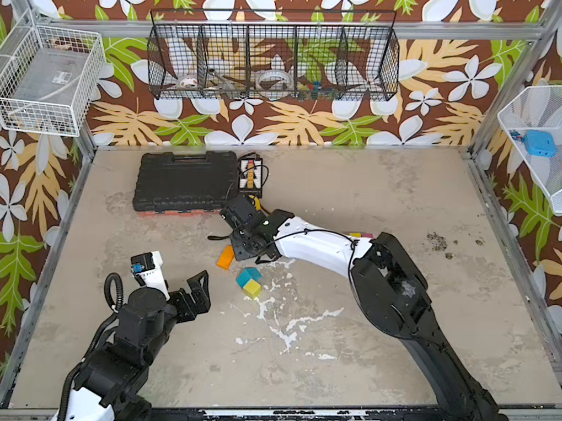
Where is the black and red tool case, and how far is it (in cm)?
(166, 182), 109.7 cm
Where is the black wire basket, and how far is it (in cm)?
(201, 55), 98.0 cm
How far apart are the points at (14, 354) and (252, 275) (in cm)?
55.6
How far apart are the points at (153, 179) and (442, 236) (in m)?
0.771
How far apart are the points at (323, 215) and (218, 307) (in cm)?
36.7
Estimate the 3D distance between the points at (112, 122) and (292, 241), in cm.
76.0
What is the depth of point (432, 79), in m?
1.080
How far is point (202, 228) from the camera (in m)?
1.054
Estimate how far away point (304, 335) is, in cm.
87.9
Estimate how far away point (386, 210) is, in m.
1.100
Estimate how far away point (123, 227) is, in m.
1.058
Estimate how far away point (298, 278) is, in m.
0.966
